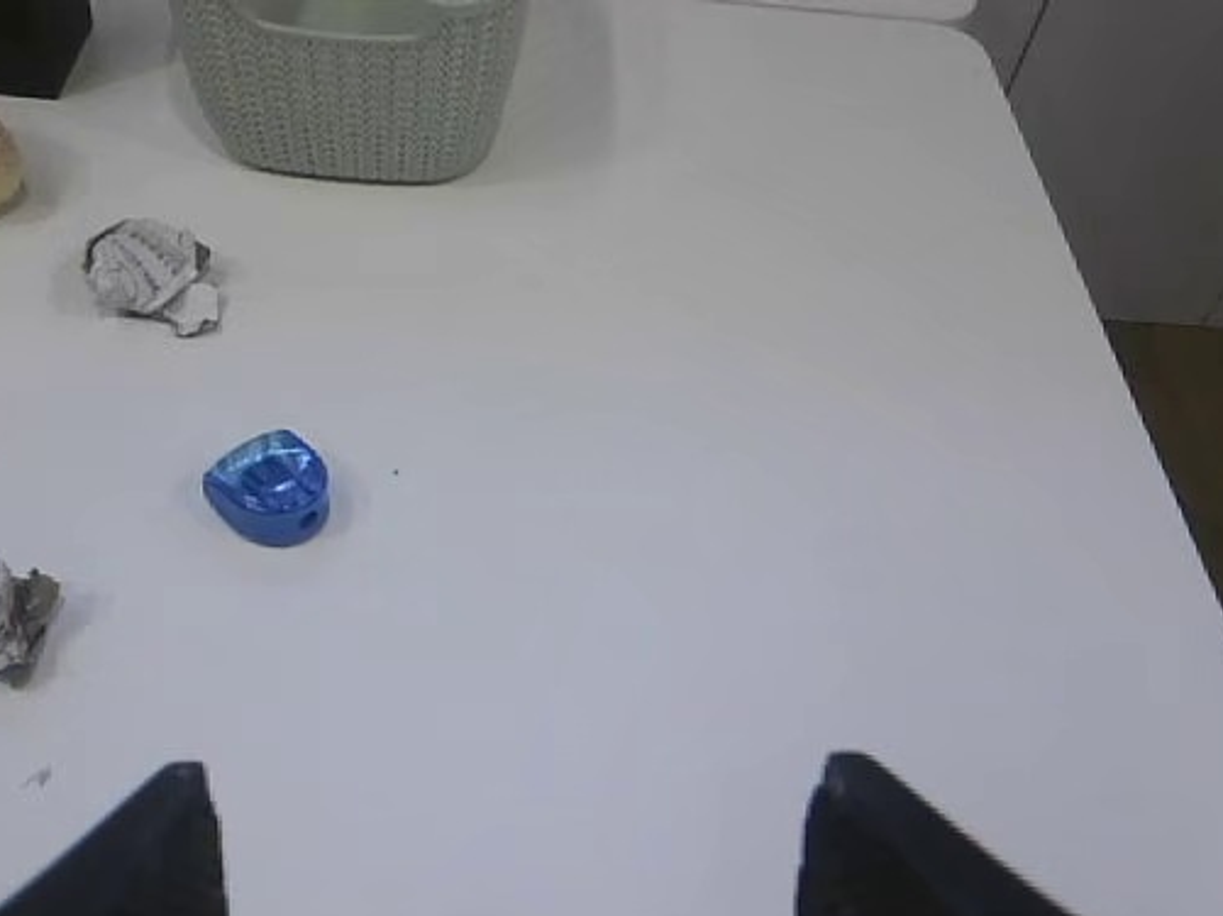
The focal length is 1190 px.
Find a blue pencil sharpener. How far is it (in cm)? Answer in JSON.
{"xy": [267, 487], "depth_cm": 40.6}
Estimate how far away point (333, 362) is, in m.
0.47
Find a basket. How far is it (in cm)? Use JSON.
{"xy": [377, 91], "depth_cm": 49.3}
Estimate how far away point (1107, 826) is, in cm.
37.0
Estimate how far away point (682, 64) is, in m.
0.63
